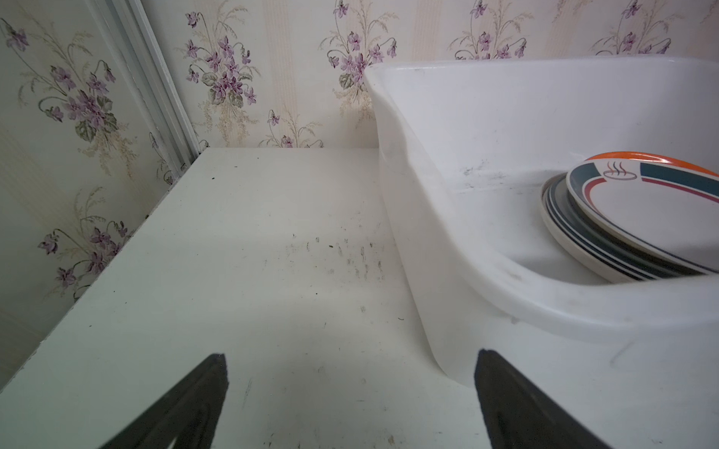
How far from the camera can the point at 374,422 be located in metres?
0.181

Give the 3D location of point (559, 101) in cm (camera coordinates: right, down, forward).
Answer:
(26.8, -15.6, 34.7)

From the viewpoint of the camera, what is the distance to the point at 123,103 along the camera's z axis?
348mm

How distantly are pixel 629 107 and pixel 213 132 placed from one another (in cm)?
64.9

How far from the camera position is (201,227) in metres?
0.317

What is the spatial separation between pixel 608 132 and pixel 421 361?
415 mm

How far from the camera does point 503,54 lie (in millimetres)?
426

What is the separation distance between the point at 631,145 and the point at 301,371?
50.3 cm

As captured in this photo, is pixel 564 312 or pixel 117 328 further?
pixel 117 328

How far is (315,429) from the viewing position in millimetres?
177

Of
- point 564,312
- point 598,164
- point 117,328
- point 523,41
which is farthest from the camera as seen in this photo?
point 523,41

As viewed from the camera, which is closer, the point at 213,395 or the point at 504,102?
the point at 213,395

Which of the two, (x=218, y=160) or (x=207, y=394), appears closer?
(x=207, y=394)

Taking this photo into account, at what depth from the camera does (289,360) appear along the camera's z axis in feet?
0.684

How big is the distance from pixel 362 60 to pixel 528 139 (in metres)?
0.280

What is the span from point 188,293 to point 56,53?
288 mm

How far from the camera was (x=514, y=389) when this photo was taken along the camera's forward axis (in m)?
0.076

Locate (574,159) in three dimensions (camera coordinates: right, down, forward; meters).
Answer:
(0.330, -0.094, 0.399)

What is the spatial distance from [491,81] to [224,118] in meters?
0.432

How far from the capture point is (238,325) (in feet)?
0.750

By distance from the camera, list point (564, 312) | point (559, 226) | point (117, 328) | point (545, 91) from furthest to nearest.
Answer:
point (545, 91) → point (559, 226) → point (117, 328) → point (564, 312)

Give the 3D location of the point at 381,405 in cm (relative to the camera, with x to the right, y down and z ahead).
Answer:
(1.5, 12.2, 18.8)

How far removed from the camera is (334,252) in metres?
0.289
